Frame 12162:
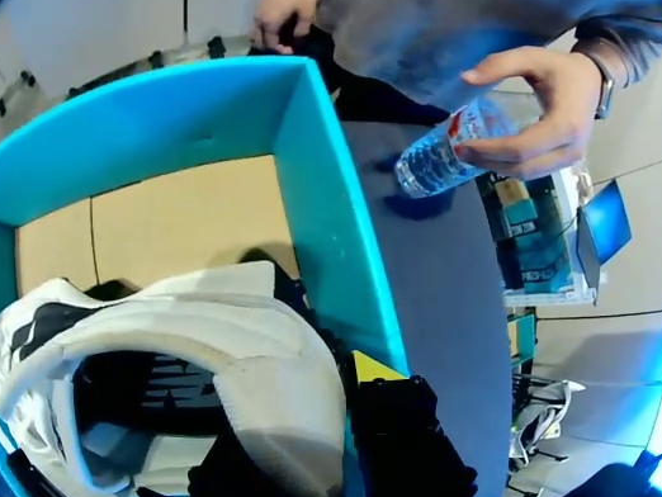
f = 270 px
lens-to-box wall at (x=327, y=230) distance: 18 cm
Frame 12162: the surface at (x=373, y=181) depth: 32 cm
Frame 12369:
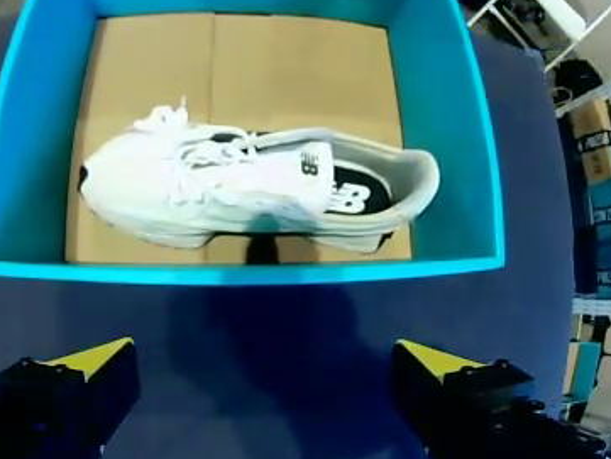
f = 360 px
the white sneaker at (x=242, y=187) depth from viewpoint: 24 cm
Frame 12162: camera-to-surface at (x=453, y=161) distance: 23 cm
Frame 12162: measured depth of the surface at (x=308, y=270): 24 cm
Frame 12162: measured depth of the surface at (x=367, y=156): 32 cm
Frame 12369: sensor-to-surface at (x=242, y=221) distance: 25 cm
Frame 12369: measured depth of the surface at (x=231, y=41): 35 cm
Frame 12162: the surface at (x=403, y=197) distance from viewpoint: 33 cm
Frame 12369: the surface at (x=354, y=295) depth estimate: 36 cm
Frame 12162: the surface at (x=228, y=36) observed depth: 102 cm
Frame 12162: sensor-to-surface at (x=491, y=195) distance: 104 cm
